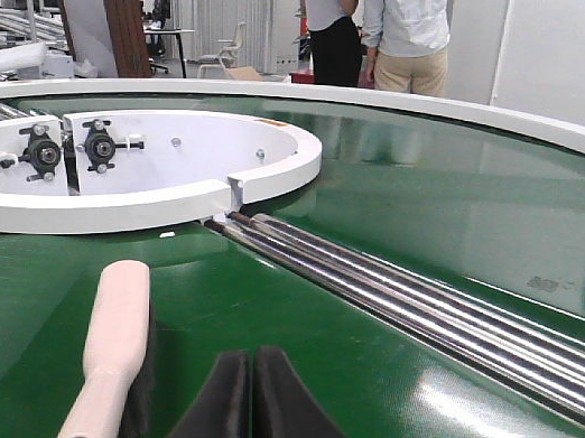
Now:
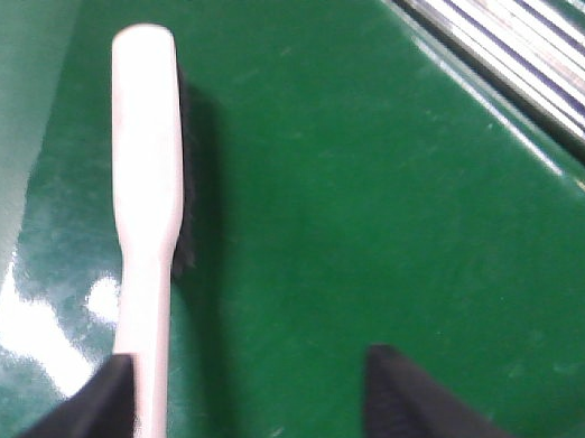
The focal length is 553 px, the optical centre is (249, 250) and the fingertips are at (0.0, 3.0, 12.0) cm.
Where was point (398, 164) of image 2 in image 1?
[333, 367]
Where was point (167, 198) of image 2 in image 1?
[132, 342]
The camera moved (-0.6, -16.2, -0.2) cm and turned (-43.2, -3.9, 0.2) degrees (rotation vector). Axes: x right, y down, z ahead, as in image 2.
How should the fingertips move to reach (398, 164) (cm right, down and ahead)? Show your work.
In image 1: (333, 367)
Lens distortion: small
Corrected for the turn = (333, 367) rotated by (43.2, 3.9, -0.2) degrees = (389, -88)
Shift in y = -88 - 164 = -252 px
Pixels from centre = -88 - 250 = -338 px
Depth = (focal length * move down - pixels from centre * move ahead) / shift = (553 * (-16.2) - (-338) * (-0.2)) / (-252) = (-8958.6 - 67.6) / (-252) = -9026.2 / (-252) = 35.8 cm
Right of the camera = (x - centre x) * depth / focal length = (398 - 249) * 35.8 / 553 = 9.6 cm
Down from the camera = (y - centre y) * depth / focal length = (164 - 250) * 35.8 / 553 = -5.6 cm
From the fingertips = (right, down, depth) - fingertips = (9.6, -5.6, 35.8) - (0.0, 3.0, 12.0) = (9.6, -8.6, 23.8) cm
Would the fingertips close on that exact spot? no
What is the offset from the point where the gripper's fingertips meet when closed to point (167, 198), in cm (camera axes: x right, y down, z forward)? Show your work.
In image 1: (132, 342)
Lens distortion: small
Corrected for the turn = (132, 342) rotated by (43.2, 3.9, -0.2) degrees = (154, -117)
Shift in y = -117 - 198 = -315 px
Pixels from centre = -117 - 250 = -367 px
Depth = (focal length * move down - pixels from centre * move ahead) / shift = (553 * (-16.2) - (-367) * (-0.2)) / (-315) = (-8958.6 - 73.4) / (-315) = -9032 / (-315) = 28.7 cm
Right of the camera = (x - centre x) * depth / focal length = (167 - 249) * 28.7 / 553 = -4.3 cm
Down from the camera = (y - centre y) * depth / focal length = (198 - 250) * 28.7 / 553 = -2.7 cm
From the fingertips = (right, down, depth) - fingertips = (-4.3, -2.7, 28.7) - (0.0, 3.0, 12.0) = (-4.3, -5.7, 16.7) cm
Would the fingertips close on that exact spot? no
